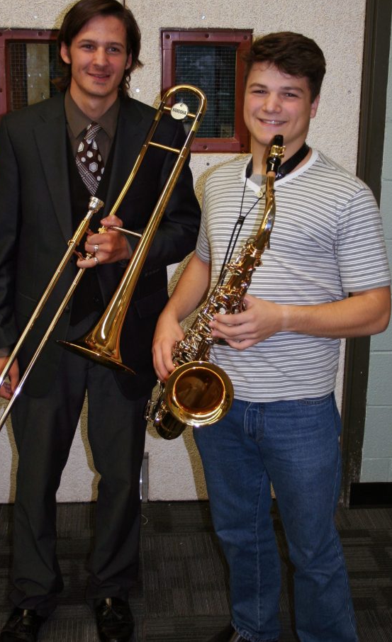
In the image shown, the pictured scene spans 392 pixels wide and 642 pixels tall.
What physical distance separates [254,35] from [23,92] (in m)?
0.96

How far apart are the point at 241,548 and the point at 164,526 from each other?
1010mm

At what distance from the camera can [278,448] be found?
1.83m

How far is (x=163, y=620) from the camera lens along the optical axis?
7.85 ft

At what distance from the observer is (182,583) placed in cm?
260

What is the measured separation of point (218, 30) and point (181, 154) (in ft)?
3.32

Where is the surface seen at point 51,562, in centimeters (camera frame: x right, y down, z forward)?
(-48, 81, 231)

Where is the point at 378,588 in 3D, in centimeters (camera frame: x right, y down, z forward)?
(67, 99, 256)

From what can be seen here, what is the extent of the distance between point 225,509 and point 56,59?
189 cm

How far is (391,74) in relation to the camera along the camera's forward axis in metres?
2.85

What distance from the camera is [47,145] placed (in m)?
2.08

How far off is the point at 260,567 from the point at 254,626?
22 cm

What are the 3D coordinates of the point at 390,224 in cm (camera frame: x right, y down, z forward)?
(83, -41, 299)

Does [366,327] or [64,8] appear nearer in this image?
[366,327]

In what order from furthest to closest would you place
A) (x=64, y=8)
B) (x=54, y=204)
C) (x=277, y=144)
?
1. (x=64, y=8)
2. (x=54, y=204)
3. (x=277, y=144)

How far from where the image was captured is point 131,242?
6.86ft

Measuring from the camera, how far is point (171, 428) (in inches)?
81.4

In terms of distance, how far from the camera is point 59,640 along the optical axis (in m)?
2.28

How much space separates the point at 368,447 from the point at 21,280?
1.82 metres

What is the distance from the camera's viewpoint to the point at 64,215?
2.06 meters

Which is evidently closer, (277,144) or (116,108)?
(277,144)

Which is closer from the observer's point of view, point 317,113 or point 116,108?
point 116,108

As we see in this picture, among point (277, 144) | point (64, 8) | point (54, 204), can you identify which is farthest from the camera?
point (64, 8)
